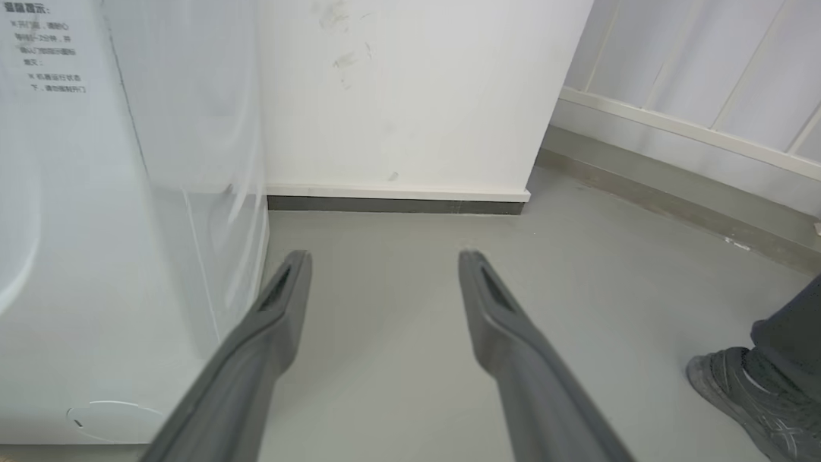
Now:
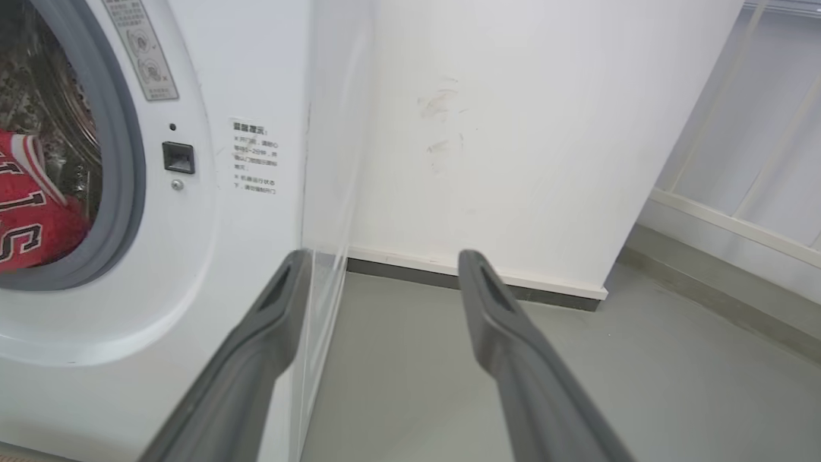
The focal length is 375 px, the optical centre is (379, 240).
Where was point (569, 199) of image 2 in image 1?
[484, 104]
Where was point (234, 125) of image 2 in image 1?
[5, 6]
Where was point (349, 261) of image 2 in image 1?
[269, 198]
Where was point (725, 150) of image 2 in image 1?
[633, 43]
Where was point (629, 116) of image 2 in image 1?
[535, 7]
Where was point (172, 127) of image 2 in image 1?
out of view
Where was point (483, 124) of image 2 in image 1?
[387, 30]
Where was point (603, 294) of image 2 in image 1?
[526, 196]
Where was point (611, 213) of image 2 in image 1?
[526, 114]
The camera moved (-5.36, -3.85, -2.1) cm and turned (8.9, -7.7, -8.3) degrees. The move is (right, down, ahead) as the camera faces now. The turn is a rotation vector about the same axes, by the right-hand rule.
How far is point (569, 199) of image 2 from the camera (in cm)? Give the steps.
Match in image 1: (484, 104)
Lens distortion: small
Corrected for the turn = (484, 104) rotated by (-8.9, 7.7, 8.3) degrees = (550, 182)
Parallax in x = 550 − 569 = -19 px
Pixels from centre = 550 − 379 = 171 px
Depth = (focal length × move right − pixels from centre × move ahead) ÷ parallax = (375 × (-5.36) − 171 × (-2.1)) ÷ (-19) = (-2010 − (-359.1)) ÷ (-19) = -1650.9 ÷ (-19) = 86.9 cm
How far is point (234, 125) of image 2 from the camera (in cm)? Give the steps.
Match in image 1: (5, 6)
Lens distortion: too large to triangulate
Depth by eye ≈ 24.3 cm
